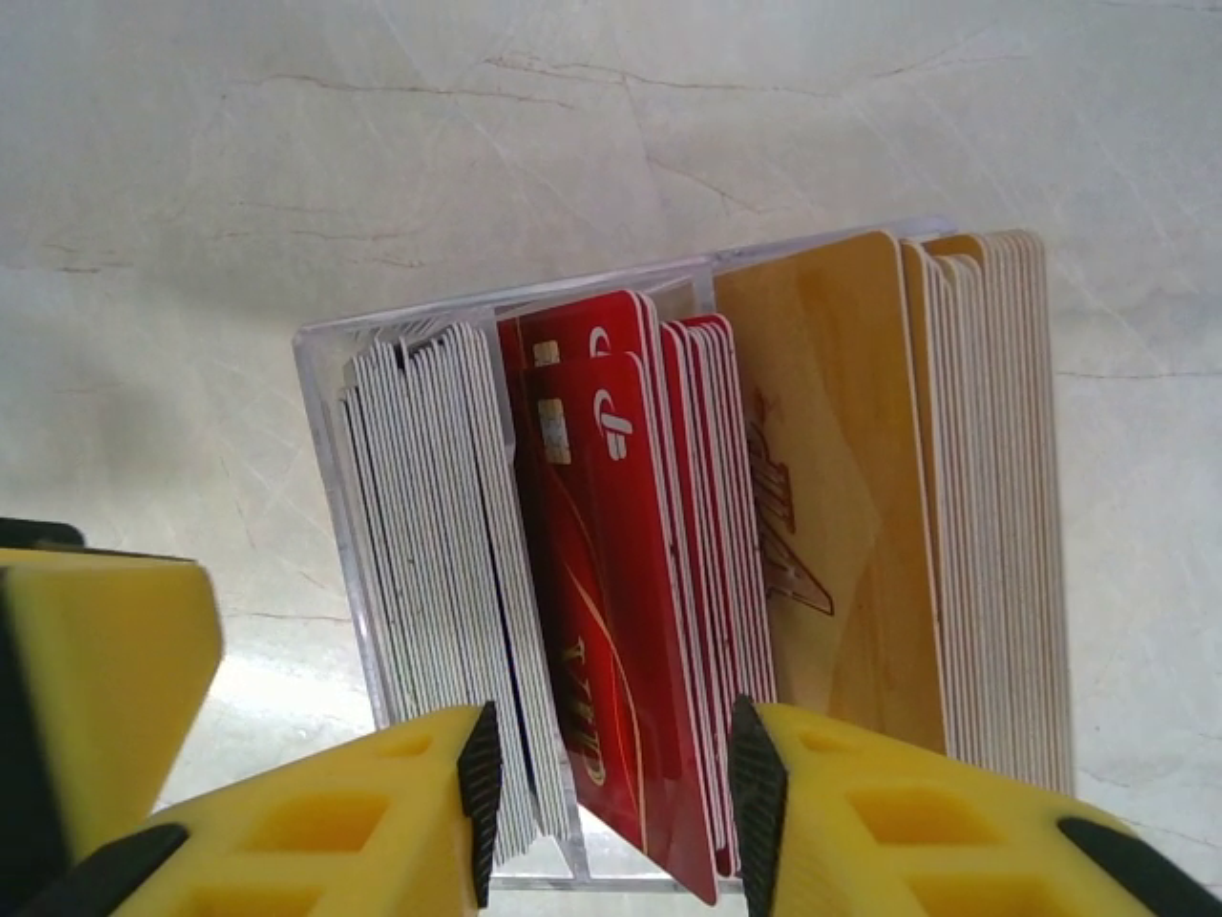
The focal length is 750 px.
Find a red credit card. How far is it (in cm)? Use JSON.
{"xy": [625, 702], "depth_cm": 11.6}
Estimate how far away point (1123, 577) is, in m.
0.171
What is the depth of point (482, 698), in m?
0.119
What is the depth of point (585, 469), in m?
0.114
